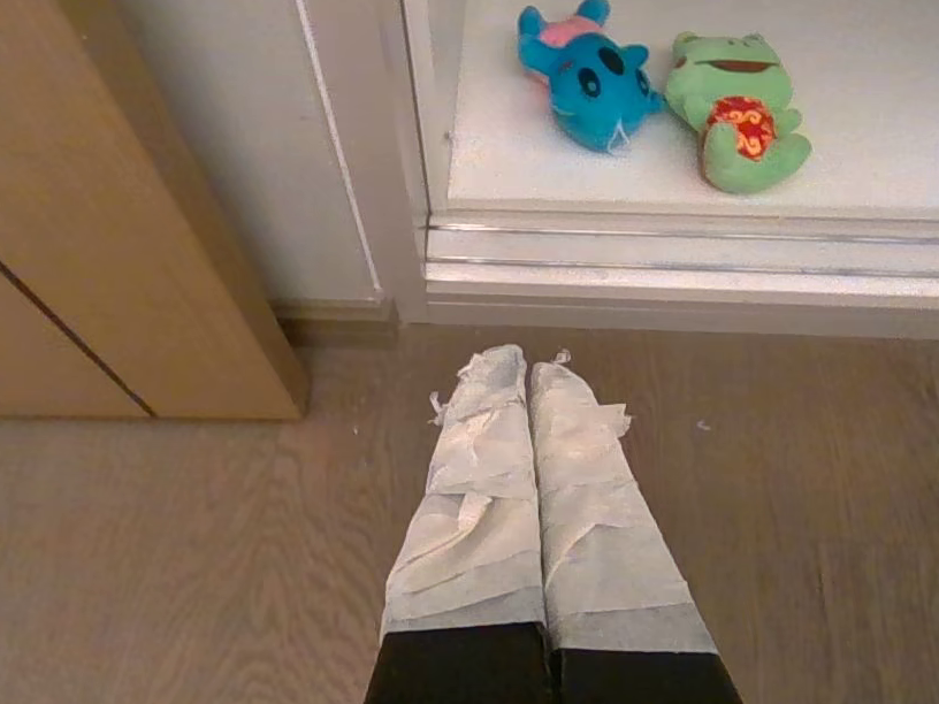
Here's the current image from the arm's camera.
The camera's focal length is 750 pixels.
I need the length of the frog located at <726, 91>.
Probably 6.9 in.
How wide do my fingers need to spread to hold the frog located at <726, 91>?
4.4 in wide.
